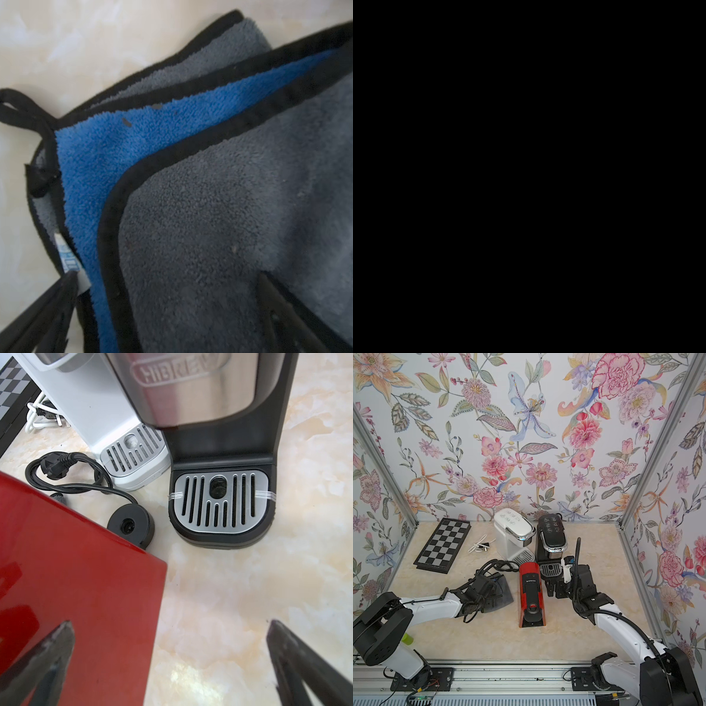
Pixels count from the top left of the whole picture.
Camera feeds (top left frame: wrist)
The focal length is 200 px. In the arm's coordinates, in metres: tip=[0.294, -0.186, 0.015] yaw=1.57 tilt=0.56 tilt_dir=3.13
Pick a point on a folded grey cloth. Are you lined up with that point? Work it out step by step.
Folded grey cloth: pixel (223, 214)
Where the gripper would land: (167, 284)
Gap right in the image ≈ 0.027 m
Gap up in the image ≈ 0.031 m
Image right, in the arm's axes = (cos(yaw), sin(yaw)) = (cos(1.57), sin(1.57)) = (0.001, 1.000)
Image up, in the arm's axes = (-sin(yaw), cos(yaw)) = (-1.000, 0.001)
Move = gap right × image right + gap up × image up = 0.027 × (0.001, 1.000) + 0.031 × (-1.000, 0.001) = (-0.031, 0.027) m
Goal = tip + move = (0.294, -0.186) + (-0.031, 0.027) = (0.263, -0.159) m
Length of the move = √((-0.031)² + 0.027²) = 0.041 m
Lined up (within 0.02 m)? 0.041 ≥ 0.02, so no
